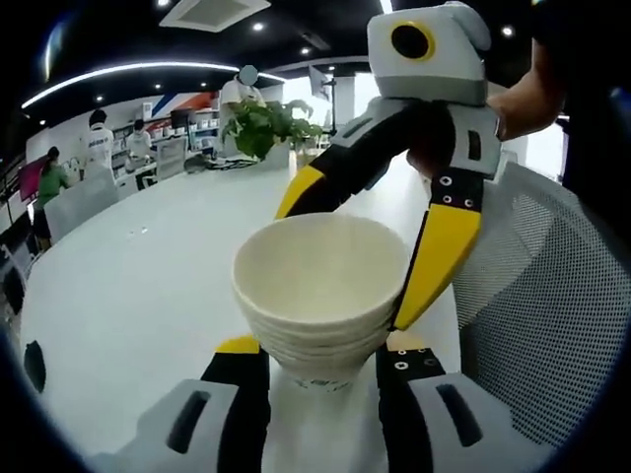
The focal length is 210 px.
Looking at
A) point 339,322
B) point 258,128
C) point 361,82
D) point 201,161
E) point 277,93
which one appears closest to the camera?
point 339,322

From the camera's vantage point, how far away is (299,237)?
99mm

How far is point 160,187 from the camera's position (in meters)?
0.730

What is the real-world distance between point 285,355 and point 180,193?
28.45 inches

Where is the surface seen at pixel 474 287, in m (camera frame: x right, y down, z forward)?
(0.221, 0.074, 0.231)

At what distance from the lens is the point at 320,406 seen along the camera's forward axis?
0.372 feet

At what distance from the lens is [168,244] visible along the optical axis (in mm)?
306

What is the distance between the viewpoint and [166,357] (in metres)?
0.132

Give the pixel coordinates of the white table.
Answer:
(139, 287)

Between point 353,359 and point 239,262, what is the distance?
6.2cm

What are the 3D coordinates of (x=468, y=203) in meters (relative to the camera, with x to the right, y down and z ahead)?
(0.062, -0.013, 0.071)

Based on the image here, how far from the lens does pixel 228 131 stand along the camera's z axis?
68.2 centimetres

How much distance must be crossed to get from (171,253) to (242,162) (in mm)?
854

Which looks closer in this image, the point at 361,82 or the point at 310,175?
the point at 310,175

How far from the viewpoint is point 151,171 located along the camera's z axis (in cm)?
207.7

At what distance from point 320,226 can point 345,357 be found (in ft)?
0.201

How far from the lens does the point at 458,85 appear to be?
7.6 centimetres

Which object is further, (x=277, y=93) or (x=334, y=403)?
(x=277, y=93)

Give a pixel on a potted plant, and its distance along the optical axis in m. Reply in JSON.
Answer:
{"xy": [265, 124], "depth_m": 0.639}
